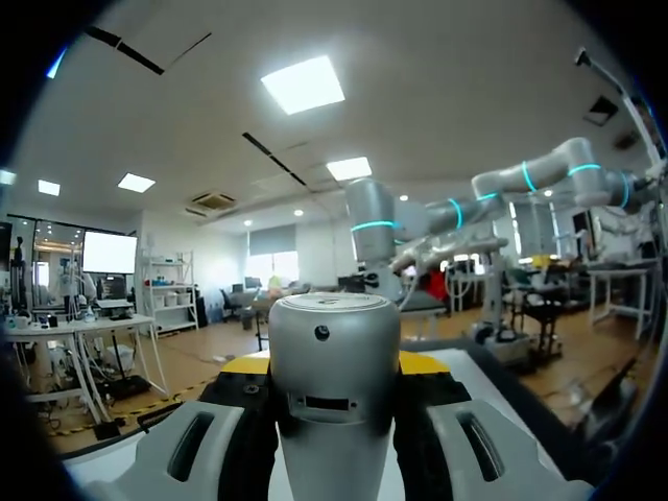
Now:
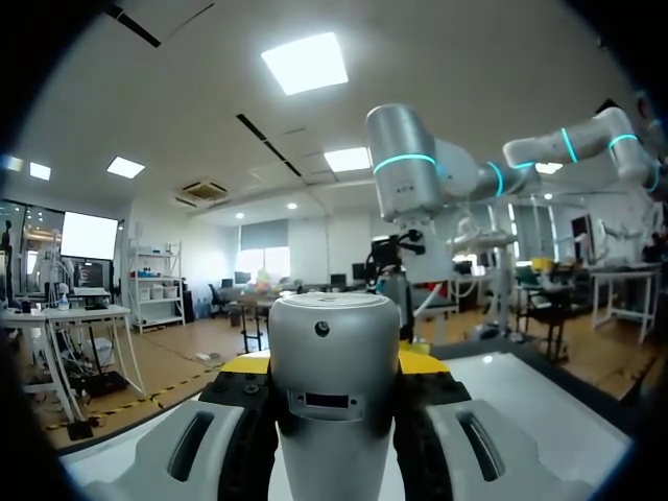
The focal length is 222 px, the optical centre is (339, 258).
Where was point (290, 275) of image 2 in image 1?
[299, 278]
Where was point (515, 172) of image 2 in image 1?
[477, 204]
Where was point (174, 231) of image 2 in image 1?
[185, 239]
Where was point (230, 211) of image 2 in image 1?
[238, 219]
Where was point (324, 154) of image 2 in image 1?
[326, 165]
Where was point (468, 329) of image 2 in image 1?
[466, 326]
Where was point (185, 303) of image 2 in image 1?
[198, 308]
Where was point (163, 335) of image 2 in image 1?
[178, 340]
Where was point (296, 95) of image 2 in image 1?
[297, 114]
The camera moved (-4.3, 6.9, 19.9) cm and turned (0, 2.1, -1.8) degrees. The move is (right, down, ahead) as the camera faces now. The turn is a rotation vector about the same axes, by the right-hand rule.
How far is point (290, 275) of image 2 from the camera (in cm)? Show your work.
Match in image 1: (299, 278)
Lens distortion: small
Without the rotation = (299, 278) rotated by (0, -2.1, 1.8) degrees = (290, 277)
Parallax in y = 277 - 275 = 2 px, too small to triangulate
Depth by eye ≈ 517.0 cm
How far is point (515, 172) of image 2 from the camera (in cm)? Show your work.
Match in image 1: (477, 204)
Lens distortion: too large to triangulate
Depth by eye ≈ 40.8 cm
